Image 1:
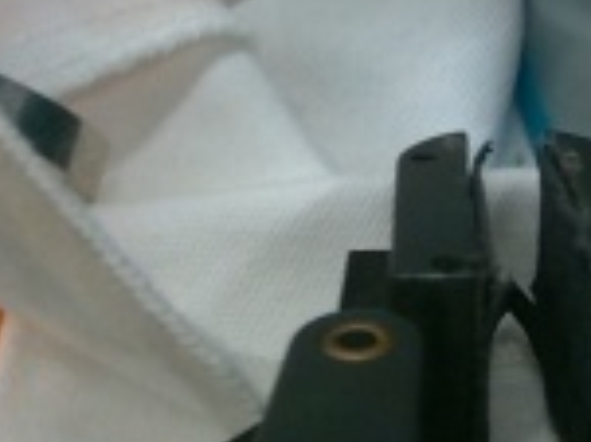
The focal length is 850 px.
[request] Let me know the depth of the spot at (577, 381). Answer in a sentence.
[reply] That's 7.8 cm.
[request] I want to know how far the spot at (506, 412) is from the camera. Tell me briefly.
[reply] About 8.6 cm.
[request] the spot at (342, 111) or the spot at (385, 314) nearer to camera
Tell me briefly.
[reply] The spot at (385, 314), by the look of it.
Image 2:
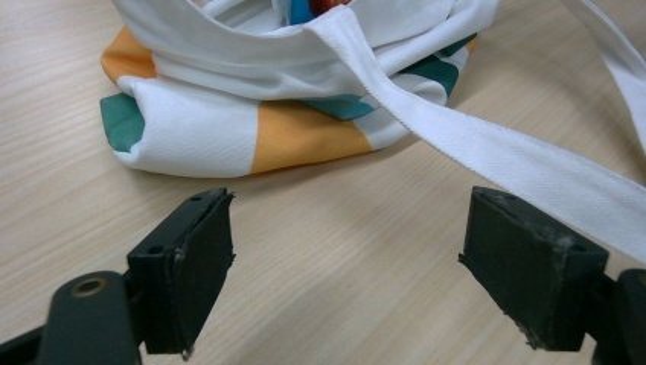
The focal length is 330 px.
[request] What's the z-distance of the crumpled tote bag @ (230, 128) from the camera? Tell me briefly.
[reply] 15.8 cm from the camera.
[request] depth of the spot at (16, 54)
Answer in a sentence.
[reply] It's 22.6 cm away.
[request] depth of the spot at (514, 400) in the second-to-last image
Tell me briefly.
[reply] 8.7 cm, roughly.
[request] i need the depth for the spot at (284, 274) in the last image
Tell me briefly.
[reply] Approximately 14.7 cm.
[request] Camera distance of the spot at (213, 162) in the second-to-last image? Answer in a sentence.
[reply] It's 13.5 cm away.
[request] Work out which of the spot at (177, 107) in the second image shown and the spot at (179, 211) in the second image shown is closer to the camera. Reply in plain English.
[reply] The spot at (179, 211) in the second image shown, it seems.
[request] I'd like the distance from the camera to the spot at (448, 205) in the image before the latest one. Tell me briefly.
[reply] Estimated at 8.6 cm.
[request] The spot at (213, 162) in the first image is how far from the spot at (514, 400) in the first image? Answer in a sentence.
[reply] They're about 6.6 cm apart.
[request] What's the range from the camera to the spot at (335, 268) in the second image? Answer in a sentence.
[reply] It's roughly 15.1 cm from the lens.
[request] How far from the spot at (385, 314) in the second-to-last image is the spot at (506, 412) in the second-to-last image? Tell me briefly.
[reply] Just about 2.2 cm.
